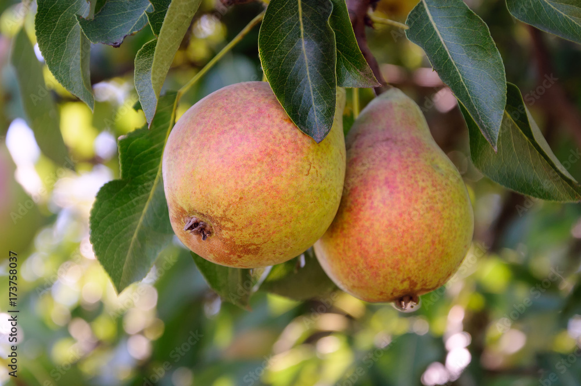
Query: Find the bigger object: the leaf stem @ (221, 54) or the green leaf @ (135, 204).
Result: green leaf
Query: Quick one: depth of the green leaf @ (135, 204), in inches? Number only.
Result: 12.6
